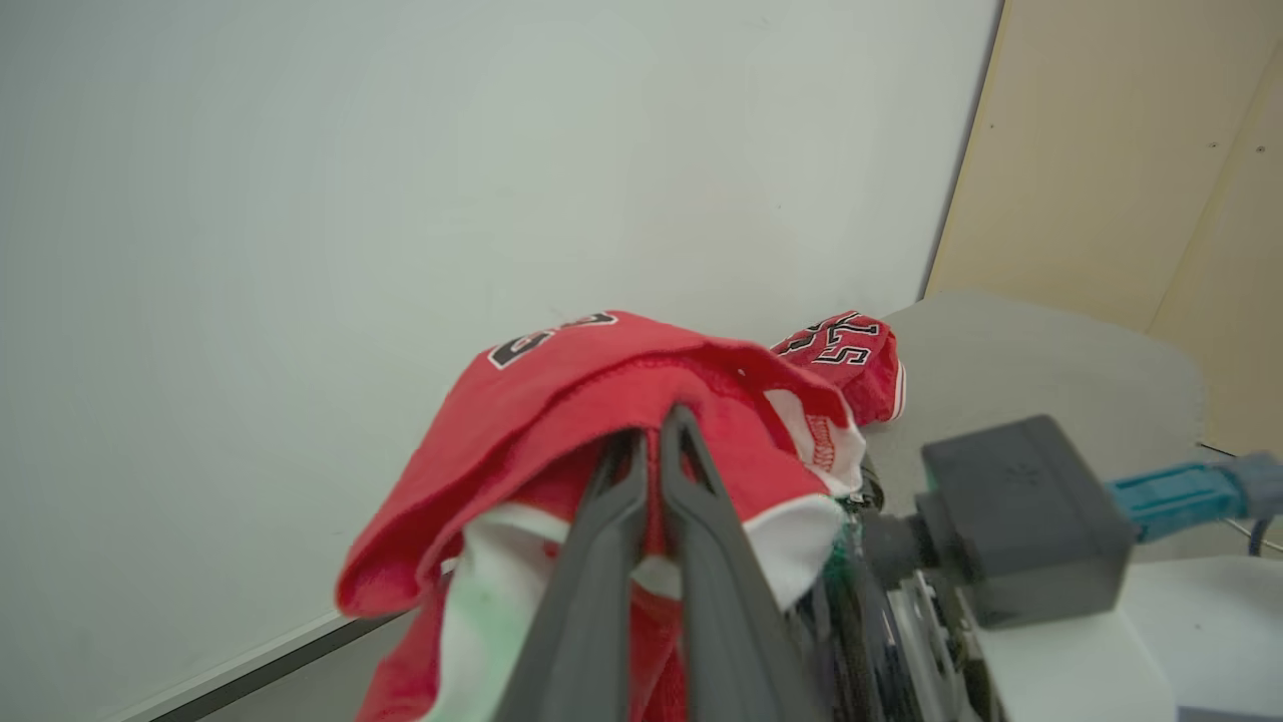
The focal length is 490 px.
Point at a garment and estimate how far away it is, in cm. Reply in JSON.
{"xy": [844, 347], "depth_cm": 57.8}
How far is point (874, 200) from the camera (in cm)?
124.3
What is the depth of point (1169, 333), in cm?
117.0
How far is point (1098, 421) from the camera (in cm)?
60.5
